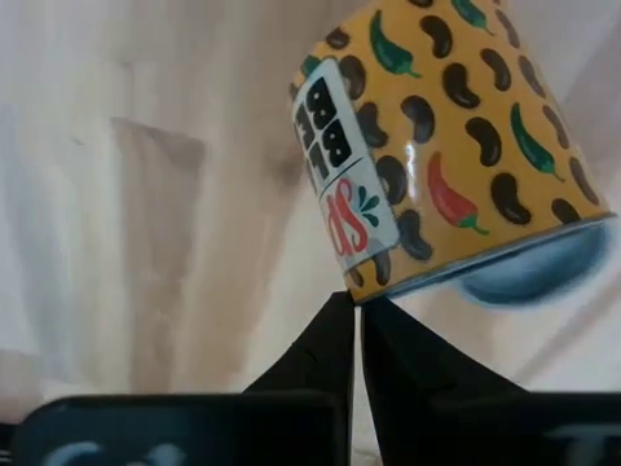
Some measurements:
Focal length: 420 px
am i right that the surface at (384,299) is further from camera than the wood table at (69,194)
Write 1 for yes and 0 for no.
0

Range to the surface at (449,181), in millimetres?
Around 84 millimetres.

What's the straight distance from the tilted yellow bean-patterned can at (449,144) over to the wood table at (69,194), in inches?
Somewhere around 7.1 inches.

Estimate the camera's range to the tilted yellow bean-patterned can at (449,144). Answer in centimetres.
8.4 centimetres, roughly.

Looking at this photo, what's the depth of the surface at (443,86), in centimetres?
Estimated at 8.6 centimetres.

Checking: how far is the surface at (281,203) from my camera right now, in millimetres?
198 millimetres, roughly.

